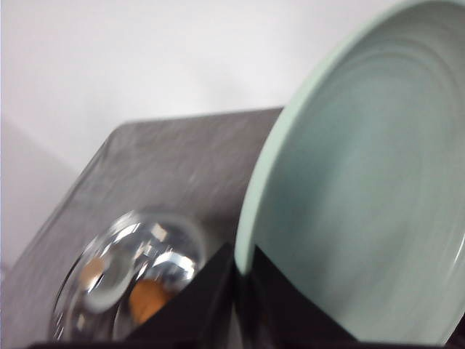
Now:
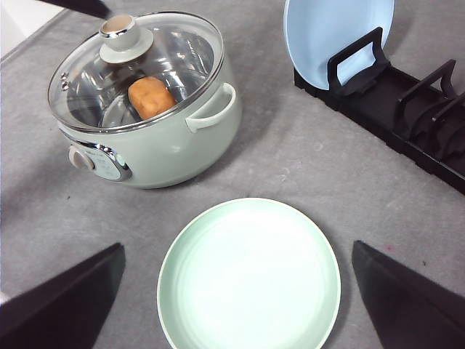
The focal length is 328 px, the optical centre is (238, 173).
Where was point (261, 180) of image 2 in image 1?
out of view
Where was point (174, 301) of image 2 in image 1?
out of view
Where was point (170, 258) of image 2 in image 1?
out of view
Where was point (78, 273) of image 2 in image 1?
on the gripper
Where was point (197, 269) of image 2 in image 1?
out of view
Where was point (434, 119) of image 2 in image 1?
out of view
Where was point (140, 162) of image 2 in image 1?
out of view
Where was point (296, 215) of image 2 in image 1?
out of view
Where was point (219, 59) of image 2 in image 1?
hidden
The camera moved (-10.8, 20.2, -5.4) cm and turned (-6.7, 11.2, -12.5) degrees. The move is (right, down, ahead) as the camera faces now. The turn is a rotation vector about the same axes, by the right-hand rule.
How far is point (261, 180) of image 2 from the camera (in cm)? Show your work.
Same point in image 1: out of view, so can't triangulate
Depth by eye ≈ 45.9 cm
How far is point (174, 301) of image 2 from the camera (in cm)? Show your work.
Same point in image 1: out of view, so can't triangulate
Depth by eye ≈ 37.0 cm
